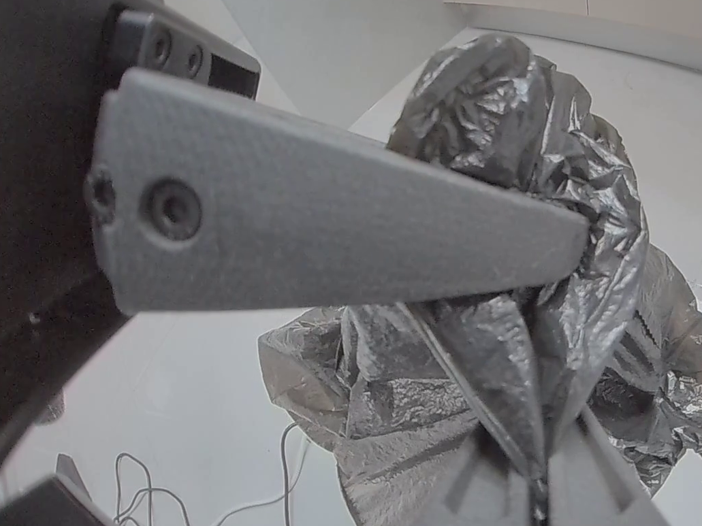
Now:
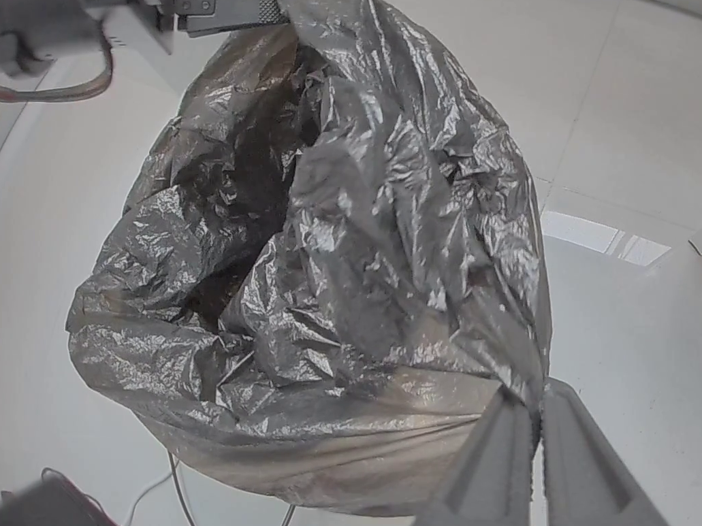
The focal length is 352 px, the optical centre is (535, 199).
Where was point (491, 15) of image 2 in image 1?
[632, 107]
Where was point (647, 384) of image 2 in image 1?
out of view
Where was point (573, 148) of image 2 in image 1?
out of view
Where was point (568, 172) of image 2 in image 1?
out of view
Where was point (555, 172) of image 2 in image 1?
[697, 272]
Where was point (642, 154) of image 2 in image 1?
out of view
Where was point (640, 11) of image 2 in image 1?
out of view
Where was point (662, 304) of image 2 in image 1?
out of view
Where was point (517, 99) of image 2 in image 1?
[662, 196]
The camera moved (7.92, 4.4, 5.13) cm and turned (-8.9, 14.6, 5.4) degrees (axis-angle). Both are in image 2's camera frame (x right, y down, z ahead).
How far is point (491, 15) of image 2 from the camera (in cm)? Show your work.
Match in image 1: (632, 107)
Lens distortion: too large to triangulate
Depth by eye ≈ 59.0 cm
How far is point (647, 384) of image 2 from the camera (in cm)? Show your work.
Match in image 1: out of view, so can't triangulate
Depth by eye ≈ 33.9 cm
